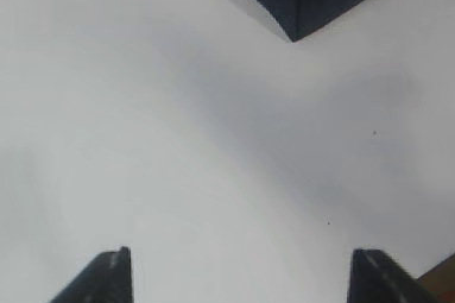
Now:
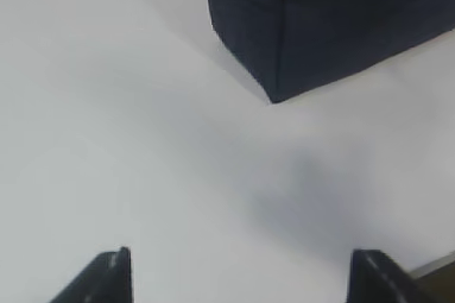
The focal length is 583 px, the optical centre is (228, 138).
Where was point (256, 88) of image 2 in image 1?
[266, 20]
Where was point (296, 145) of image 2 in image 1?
[322, 93]
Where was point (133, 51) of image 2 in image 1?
out of view
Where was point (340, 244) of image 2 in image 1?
[384, 213]
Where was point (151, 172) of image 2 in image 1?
[168, 152]
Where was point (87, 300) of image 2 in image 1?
on the gripper
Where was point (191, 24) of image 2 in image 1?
out of view
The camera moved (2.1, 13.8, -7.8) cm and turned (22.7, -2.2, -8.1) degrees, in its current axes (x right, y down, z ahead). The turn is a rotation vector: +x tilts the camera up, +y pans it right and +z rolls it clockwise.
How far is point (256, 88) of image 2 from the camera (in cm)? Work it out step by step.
Match in image 1: (266, 20)
Lens distortion: small
Without the rotation = (266, 20) rotated by (-22.7, 2.2, 8.1) degrees = (289, 262)
Parallax in y = 262 − 88 = 174 px
Pixels from centre = 262 − 138 = 124 px
Depth = (focal length × move down − pixels from centre × move ahead) ÷ parallax = (583 × 13.8 − 124 × (-7.8)) ÷ 174 = (8045.4 − (-967.2)) ÷ 174 = 9012.6 ÷ 174 = 51.8 cm
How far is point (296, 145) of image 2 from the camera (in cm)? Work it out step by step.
Match in image 1: (322, 93)
Lens distortion: small
Without the rotation = (322, 93) rotated by (-22.7, 2.2, 8.1) degrees = (340, 347)
Parallax in y = 347 − 145 = 202 px
Pixels from centre = 347 − 138 = 209 px
Depth = (focal length × move down − pixels from centre × move ahead) ÷ parallax = (583 × 13.8 − 209 × (-7.8)) ÷ 202 = (8045.4 − (-1630.2)) ÷ 202 = 9675.6 ÷ 202 = 47.9 cm
